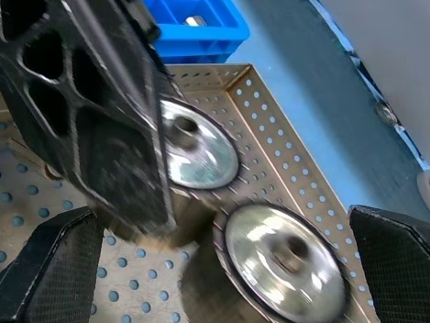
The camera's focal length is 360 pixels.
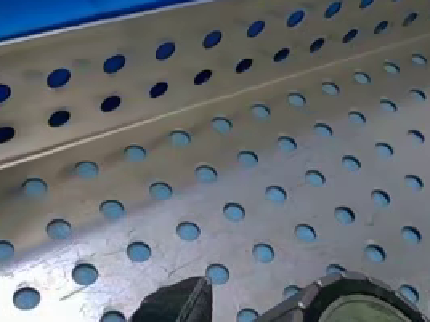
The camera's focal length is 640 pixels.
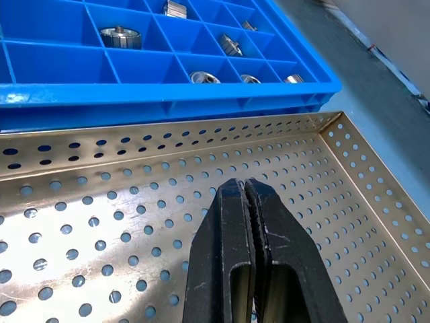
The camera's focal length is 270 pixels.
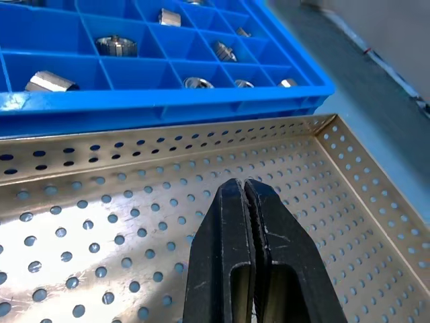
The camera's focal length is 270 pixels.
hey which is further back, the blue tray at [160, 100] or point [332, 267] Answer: point [332, 267]
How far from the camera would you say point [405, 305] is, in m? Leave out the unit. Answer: 0.226
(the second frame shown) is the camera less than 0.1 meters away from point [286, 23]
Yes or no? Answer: no
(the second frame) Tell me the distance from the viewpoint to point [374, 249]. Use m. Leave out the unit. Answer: 0.179
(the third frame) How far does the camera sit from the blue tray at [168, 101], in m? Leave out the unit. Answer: 0.168
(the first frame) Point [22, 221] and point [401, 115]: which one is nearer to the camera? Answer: point [22, 221]
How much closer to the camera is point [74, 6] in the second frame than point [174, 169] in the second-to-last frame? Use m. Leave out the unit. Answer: 0.051
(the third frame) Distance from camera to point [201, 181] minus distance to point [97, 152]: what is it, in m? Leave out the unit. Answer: 0.042
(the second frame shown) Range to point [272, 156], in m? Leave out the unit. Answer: 0.192
